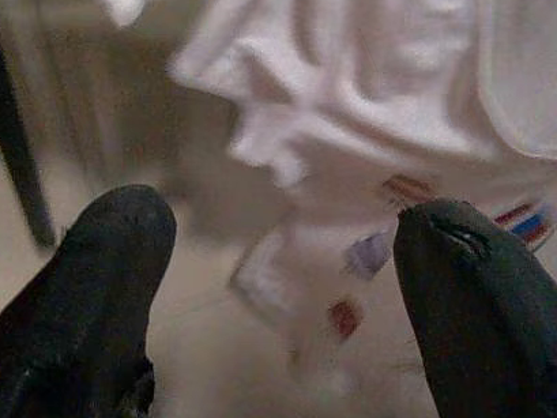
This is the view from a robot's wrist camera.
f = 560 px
Now find how far the surface at (214, 222) is from the surface at (125, 147). Answer in centimetres. Digits only.
20.6
The surface at (110, 223) and the surface at (184, 304): which of them is farther from the lens?
surface at (184, 304)
Let me know the depth of the surface at (214, 222). Answer in centimetres. Digits only.
87.9
What's the distance from my viewpoint to the surface at (305, 2) in centimetres? Digits only.
29.9
